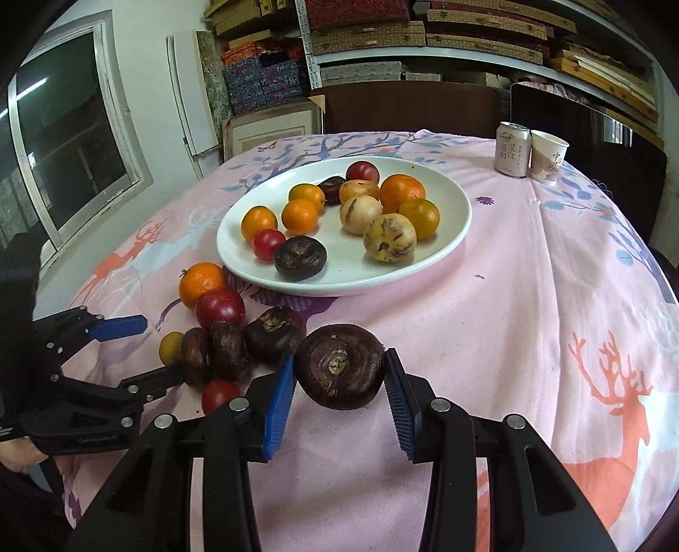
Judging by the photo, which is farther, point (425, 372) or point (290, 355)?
point (425, 372)

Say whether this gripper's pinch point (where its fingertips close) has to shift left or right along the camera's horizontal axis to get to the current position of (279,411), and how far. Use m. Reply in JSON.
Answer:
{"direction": "left", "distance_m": 0.023}

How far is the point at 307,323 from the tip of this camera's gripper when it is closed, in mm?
68

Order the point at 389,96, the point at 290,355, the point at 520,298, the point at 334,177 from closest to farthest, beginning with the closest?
1. the point at 290,355
2. the point at 520,298
3. the point at 334,177
4. the point at 389,96

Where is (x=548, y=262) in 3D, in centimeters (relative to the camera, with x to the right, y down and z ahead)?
(20.1, -2.6, 19.4)

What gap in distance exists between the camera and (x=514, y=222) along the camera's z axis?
0.247 metres

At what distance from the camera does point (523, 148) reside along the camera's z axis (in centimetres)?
30.3

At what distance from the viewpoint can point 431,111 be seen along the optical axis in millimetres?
909

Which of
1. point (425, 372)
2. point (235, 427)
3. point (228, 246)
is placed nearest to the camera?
point (235, 427)

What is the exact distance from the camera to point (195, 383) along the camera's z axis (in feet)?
0.459

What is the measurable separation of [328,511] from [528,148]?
511 millimetres

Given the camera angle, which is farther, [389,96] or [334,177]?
[389,96]

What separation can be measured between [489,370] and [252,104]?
170.3 centimetres

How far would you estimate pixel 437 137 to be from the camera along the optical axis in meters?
0.506

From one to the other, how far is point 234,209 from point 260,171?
0.246 m

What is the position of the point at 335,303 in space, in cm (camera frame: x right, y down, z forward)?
(-0.4, 1.1, 19.9)

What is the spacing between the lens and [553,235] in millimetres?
220

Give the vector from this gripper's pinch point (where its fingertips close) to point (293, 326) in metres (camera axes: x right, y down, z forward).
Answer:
(-0.032, -0.012, 0.037)

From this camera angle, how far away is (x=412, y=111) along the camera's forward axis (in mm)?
940

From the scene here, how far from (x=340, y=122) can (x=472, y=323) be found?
1.239m

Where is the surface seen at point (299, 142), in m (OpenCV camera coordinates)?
(-0.105, -0.372, 0.582)

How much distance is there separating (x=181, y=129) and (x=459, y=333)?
1.592 m

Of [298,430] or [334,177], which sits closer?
[298,430]

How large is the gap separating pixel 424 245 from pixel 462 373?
4.64 inches

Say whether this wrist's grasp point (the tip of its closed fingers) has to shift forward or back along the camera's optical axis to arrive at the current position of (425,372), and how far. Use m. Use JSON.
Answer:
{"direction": "forward", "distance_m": 0.020}

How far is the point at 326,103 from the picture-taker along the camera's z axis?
3.419 feet

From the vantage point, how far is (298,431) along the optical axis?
0.435ft
